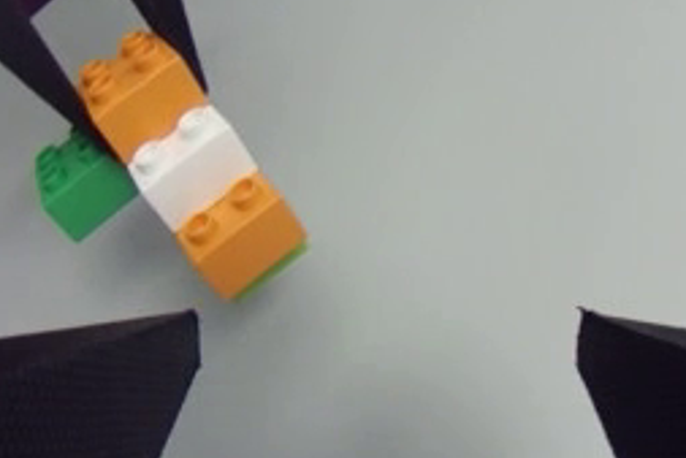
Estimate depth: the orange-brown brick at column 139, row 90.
0.163 m
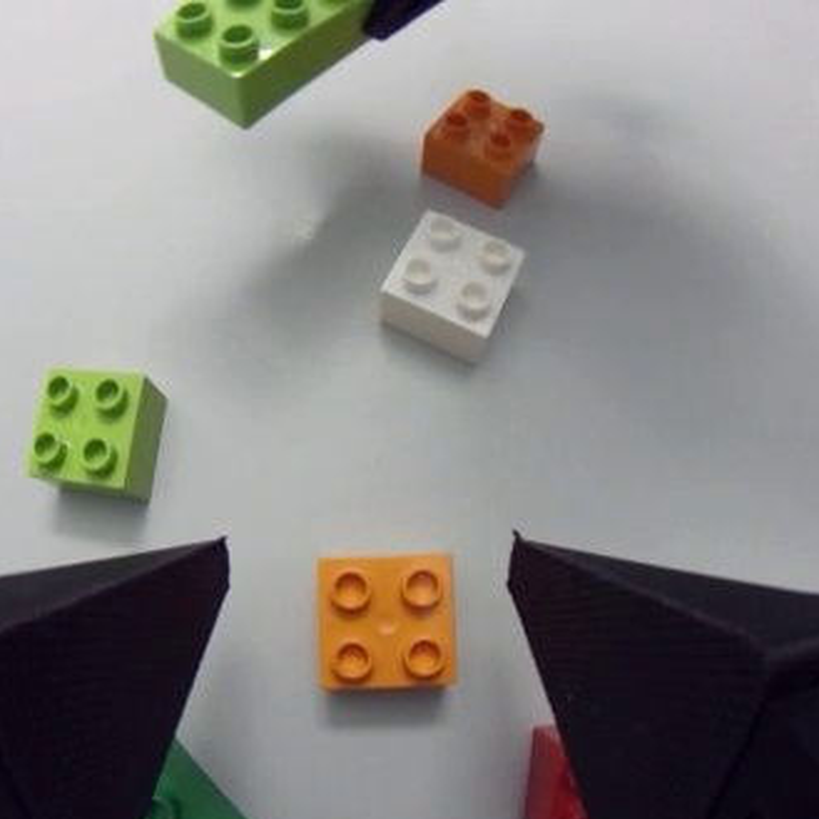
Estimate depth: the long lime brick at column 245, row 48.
0.103 m
